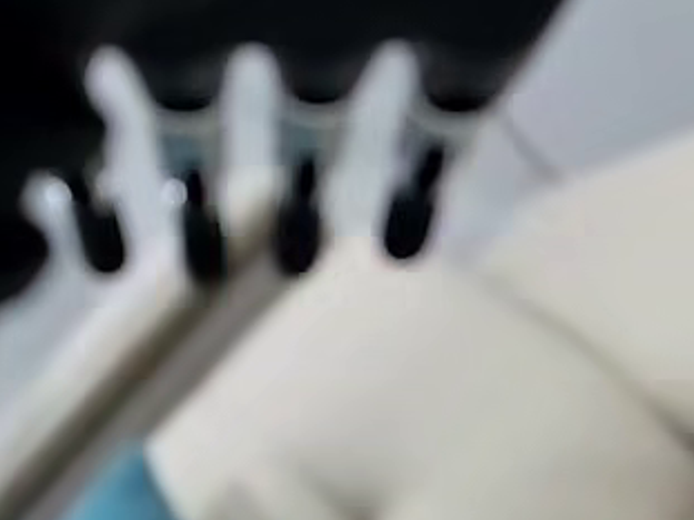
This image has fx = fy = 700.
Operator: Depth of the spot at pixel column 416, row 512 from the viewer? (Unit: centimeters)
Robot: 54.1 cm
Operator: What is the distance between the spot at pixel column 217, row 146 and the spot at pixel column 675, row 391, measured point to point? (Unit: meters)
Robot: 0.509 m
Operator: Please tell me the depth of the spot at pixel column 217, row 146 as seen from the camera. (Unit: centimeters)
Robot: 14.8 cm
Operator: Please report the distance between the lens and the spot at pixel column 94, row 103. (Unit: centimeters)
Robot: 6.4 cm
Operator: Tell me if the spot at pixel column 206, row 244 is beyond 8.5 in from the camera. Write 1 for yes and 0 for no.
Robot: 0
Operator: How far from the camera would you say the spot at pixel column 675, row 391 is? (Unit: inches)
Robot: 22.0 in
